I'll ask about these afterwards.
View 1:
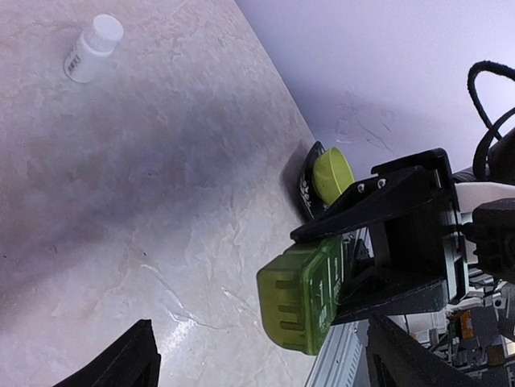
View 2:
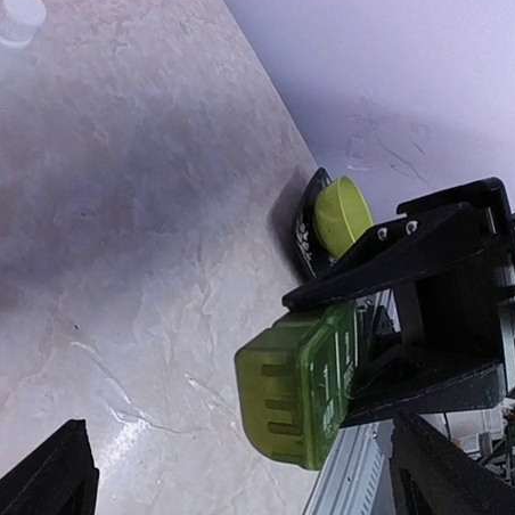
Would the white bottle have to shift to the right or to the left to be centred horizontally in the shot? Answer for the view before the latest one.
right

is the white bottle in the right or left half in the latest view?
left

